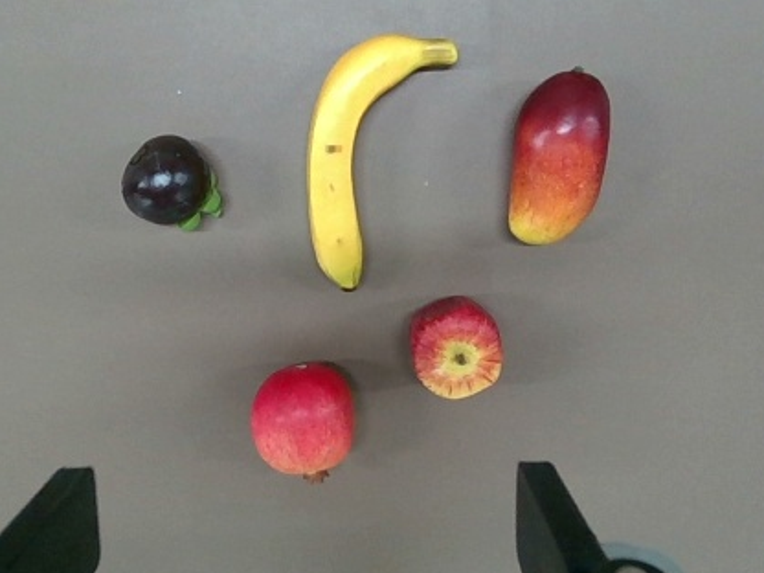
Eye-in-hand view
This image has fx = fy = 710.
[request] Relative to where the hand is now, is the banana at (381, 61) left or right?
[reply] Right
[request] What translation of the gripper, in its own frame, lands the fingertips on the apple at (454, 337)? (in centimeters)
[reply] Right: 7.6 cm, down: 5.0 cm, forward: 31.6 cm
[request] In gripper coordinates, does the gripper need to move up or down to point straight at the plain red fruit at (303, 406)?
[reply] Down
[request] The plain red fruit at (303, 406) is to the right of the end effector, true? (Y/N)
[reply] N
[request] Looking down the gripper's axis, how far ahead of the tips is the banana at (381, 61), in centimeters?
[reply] 32.8 cm
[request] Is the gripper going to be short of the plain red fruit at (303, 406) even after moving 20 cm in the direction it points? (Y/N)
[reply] Y
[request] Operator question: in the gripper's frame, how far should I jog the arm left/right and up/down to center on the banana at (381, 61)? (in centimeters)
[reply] Right: 2.6 cm, up: 13.5 cm
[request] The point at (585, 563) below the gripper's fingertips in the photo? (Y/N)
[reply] Y
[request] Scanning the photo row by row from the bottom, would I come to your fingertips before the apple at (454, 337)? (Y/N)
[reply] Y
